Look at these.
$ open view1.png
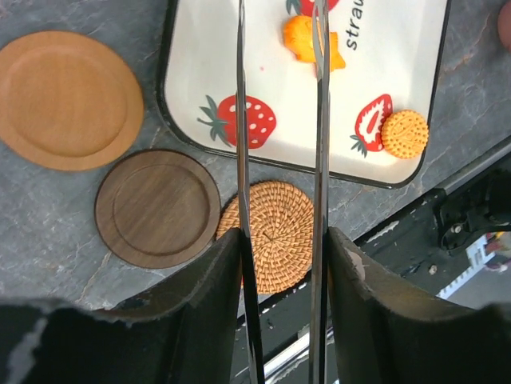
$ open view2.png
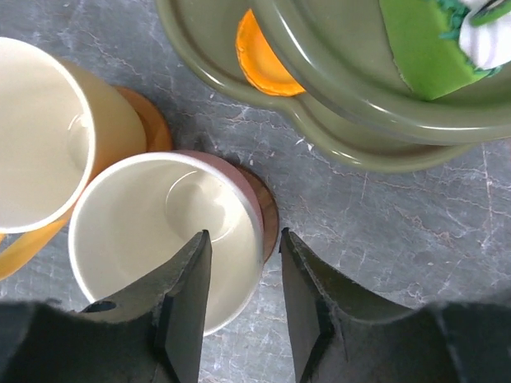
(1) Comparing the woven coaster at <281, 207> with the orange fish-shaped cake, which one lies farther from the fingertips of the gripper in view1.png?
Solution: the orange fish-shaped cake
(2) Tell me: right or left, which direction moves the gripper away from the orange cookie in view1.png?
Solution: left
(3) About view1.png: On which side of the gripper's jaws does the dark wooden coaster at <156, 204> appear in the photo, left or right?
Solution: left
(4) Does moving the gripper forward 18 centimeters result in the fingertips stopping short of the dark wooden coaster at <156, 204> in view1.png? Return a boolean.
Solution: false
